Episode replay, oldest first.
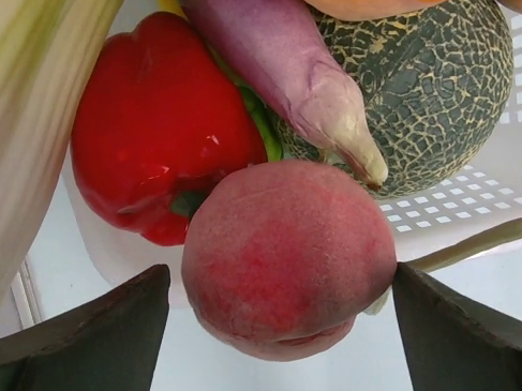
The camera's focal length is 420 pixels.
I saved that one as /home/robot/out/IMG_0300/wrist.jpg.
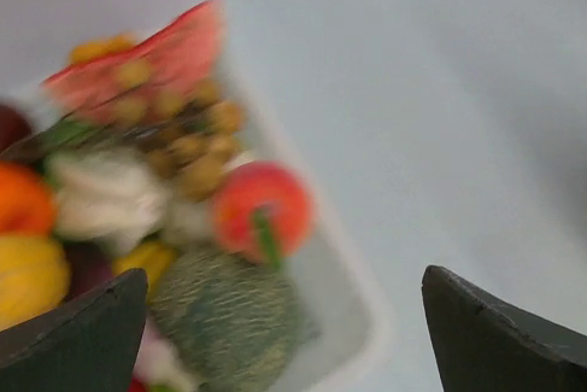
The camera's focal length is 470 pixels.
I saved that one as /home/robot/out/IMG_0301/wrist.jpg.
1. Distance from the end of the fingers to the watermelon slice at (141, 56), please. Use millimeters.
approximately 258 mm
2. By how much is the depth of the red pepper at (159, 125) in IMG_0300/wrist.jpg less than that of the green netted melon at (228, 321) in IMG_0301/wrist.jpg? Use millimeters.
157 mm
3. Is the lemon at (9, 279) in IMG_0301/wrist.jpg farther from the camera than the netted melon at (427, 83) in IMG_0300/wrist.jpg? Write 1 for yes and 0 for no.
1
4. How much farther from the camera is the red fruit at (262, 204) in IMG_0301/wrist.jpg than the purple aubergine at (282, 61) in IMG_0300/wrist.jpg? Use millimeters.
160 mm
